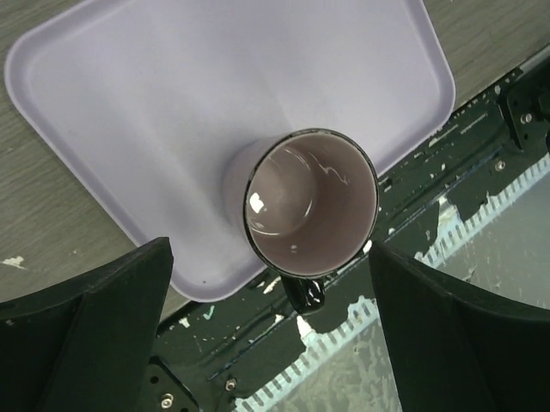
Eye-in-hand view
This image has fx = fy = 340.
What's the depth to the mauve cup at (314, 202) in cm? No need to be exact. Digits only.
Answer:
28
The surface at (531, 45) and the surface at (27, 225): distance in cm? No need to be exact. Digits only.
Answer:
49
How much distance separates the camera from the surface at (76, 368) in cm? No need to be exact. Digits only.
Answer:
8
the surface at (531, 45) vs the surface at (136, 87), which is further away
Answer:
surface at (531, 45)
